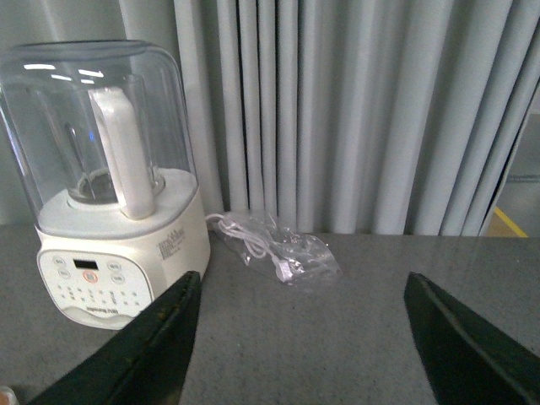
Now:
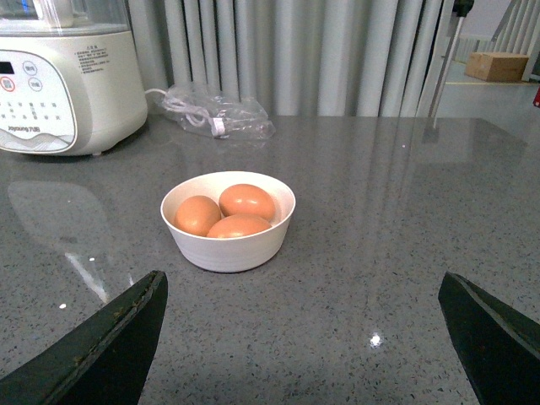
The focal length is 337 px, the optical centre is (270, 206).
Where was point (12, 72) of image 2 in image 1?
[96, 268]
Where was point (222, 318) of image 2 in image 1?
out of view
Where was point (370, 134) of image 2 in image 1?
[440, 273]
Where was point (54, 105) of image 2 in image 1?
[134, 294]
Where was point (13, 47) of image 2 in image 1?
[100, 250]
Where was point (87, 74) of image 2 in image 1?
[166, 260]
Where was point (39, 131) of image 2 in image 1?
[117, 312]
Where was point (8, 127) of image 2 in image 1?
[86, 308]
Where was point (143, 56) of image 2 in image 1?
[202, 183]
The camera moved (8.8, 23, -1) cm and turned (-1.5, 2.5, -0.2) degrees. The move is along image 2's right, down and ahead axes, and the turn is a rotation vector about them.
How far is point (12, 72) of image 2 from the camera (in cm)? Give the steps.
Match in image 1: (96, 268)
Lens distortion: small
Corrected for the turn = (96, 268) rotated by (1.5, -2.5, 0.2) degrees = (78, 260)
Parallax in y = 260 - 72 = 188 px
Pixels from centre = 260 - 206 = 54 px
Depth = (focal length × move down - pixels from centre × move ahead) / parallax = (337 × 23 - 54 × (-1)) / 188 = (7751 - (-54)) / 188 = 7805 / 188 = 41.5 cm
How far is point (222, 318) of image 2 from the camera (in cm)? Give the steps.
Match in image 1: out of view, so can't triangulate
Estimated depth ≈ 24.6 cm
